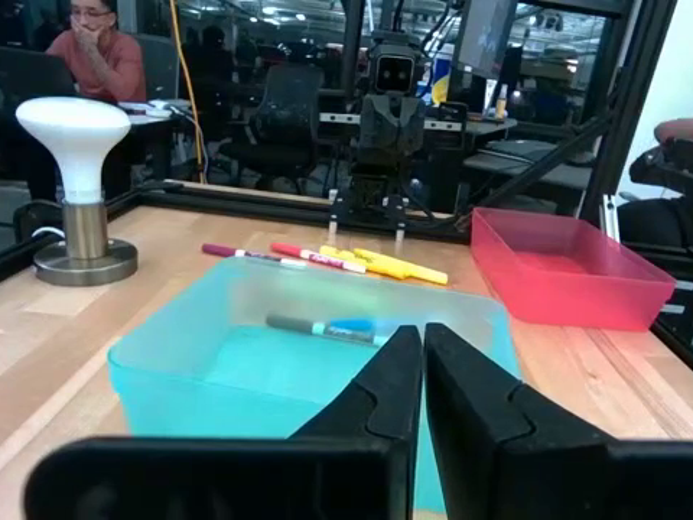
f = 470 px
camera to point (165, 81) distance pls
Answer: Approx. 275.3 centimetres.
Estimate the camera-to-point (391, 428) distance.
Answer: Approx. 6.0 centimetres.
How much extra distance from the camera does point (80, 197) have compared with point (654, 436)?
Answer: Approx. 13.2 centimetres.
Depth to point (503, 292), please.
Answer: Approx. 57.4 centimetres.
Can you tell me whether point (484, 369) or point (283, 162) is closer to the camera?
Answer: Point (484, 369).
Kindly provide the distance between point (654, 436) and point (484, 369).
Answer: Approx. 38.7 centimetres.
